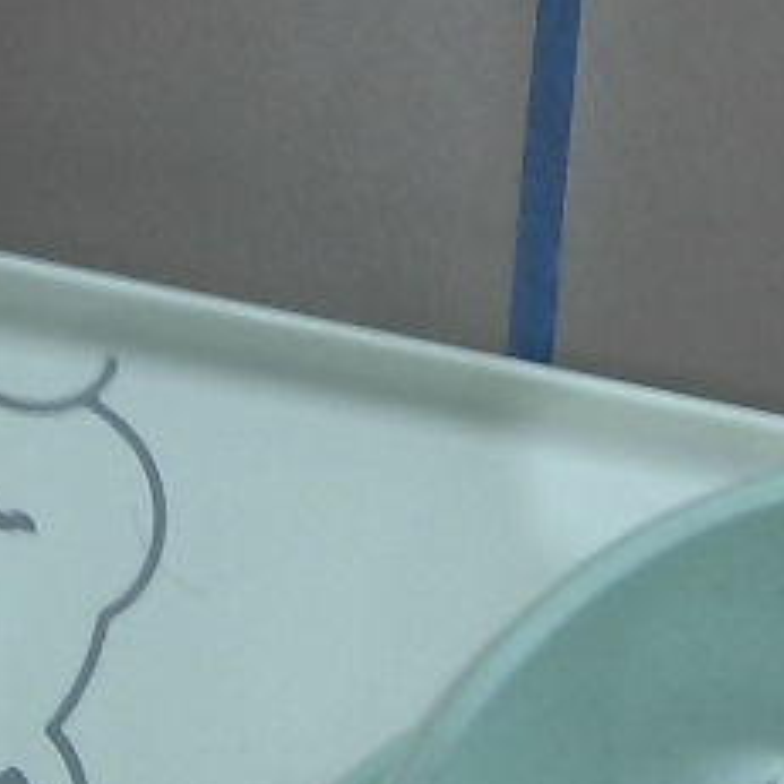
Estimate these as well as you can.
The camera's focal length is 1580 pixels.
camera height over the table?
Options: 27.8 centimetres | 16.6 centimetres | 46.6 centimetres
27.8 centimetres
